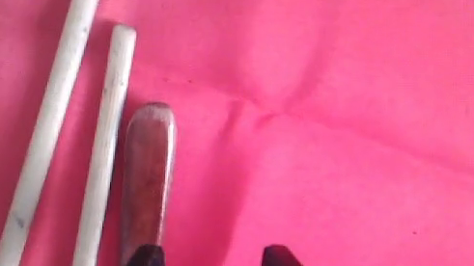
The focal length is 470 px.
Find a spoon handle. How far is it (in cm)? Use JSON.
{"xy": [147, 176], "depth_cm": 14.4}
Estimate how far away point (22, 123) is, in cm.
14.1
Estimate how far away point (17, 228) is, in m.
0.141
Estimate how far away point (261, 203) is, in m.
0.156
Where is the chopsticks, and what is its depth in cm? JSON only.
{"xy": [101, 157], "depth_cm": 14.4}
